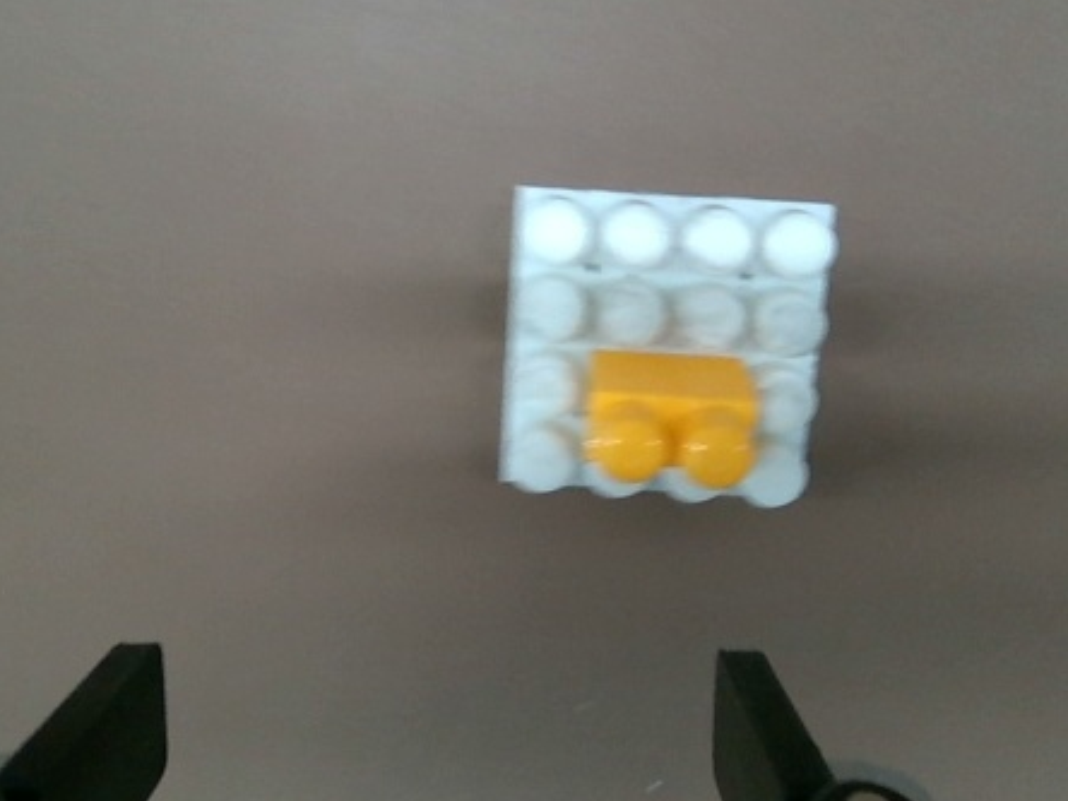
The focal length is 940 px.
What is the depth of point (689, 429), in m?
0.347
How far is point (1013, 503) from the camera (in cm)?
40.6
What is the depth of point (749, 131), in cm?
37.8
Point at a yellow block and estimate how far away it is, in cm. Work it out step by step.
Location: (669, 412)
Edges: (584, 414), (757, 425)
Size in pixels = sqrt((757 - 584)**2 + (425 - 414)**2) = 173 px
True size ~ 6.4 cm
Distance from the camera = focal length * true size / size in pixels = 940 * 6.4 / 173 = 34.8 cm
